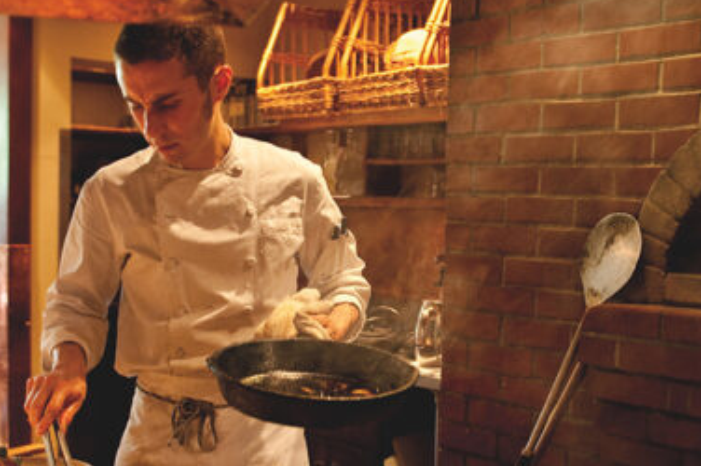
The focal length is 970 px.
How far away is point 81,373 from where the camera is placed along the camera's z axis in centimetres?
213

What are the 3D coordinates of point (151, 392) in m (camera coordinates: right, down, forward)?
(-0.50, 0.40, 2.42)

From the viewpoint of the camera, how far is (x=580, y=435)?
2.53 m

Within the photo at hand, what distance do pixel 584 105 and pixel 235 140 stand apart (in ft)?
3.04

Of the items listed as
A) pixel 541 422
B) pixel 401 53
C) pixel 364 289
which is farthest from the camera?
pixel 401 53

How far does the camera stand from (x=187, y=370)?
2.38 meters

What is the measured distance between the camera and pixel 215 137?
2.50m

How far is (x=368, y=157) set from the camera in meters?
4.94

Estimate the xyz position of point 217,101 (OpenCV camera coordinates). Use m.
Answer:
(-0.33, -0.33, 2.47)

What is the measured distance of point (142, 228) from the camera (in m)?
2.47

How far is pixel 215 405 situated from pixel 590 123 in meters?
1.20

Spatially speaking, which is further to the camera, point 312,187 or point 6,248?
point 6,248

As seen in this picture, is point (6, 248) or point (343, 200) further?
point (6, 248)

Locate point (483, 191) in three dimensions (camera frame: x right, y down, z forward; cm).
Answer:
(39, -12, 281)

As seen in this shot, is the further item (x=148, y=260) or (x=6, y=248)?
(x=6, y=248)

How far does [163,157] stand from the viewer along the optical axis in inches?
98.7

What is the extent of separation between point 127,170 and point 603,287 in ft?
4.11

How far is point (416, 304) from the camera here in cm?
479

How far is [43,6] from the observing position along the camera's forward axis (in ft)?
3.50

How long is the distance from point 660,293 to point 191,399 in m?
1.19

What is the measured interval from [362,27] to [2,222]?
103 inches

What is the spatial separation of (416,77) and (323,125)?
813 millimetres

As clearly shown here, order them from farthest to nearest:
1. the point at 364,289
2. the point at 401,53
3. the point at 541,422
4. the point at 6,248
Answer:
the point at 6,248
the point at 401,53
the point at 364,289
the point at 541,422
